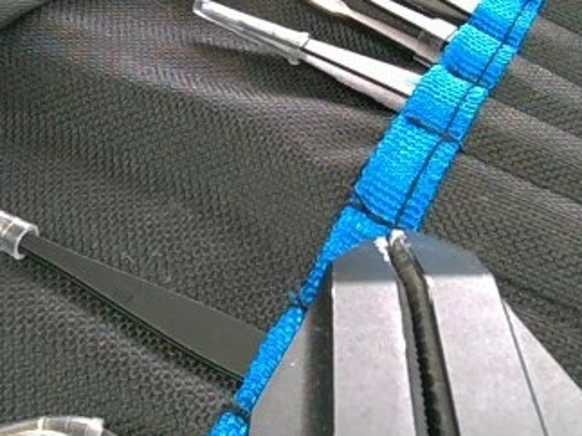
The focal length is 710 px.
Operator: Work out how far pixel <534, 429> is from the camera's viewpoint.
A) 3.7 cm B) 6.1 cm
Robot: B
Operator: Find the depth of pixel <525, 159>.
A) 13.6 cm B) 8.8 cm
Robot: A
Operator: What's the depth to pixel <422, 408>?
A) 6.2 cm B) 10.2 cm C) 16.6 cm D) 3.8 cm
Robot: A
Operator: Who is nearer to the camera, pixel <377, 56> or pixel <458, 372>?
A) pixel <377, 56> B) pixel <458, 372>
Robot: B
Operator: Next, the distance between pixel <382, 78> and pixel <458, 372>.
A) 41.6 cm B) 4.3 cm C) 19.5 cm D) 9.2 cm
Robot: D
Operator: Give an estimate of the distance between pixel <545, 125> and pixel <525, 159>.
Robot: 1.3 cm.
Operator: Pixel <545, 125>: less than 7 cm from camera?
A) Yes B) No
Robot: B
